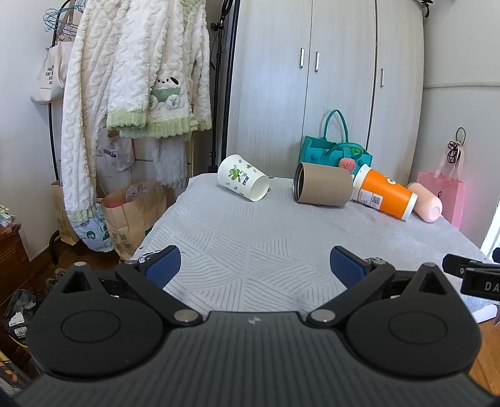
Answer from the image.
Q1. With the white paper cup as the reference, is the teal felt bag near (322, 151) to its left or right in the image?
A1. Right

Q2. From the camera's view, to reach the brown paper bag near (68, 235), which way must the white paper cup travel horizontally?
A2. Left

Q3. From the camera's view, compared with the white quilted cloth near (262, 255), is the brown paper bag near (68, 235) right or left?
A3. Left

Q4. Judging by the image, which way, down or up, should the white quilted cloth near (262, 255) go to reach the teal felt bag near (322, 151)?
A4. Up

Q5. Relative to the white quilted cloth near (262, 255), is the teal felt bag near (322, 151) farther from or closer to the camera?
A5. Farther

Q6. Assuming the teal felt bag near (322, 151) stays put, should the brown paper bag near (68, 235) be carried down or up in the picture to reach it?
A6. Up

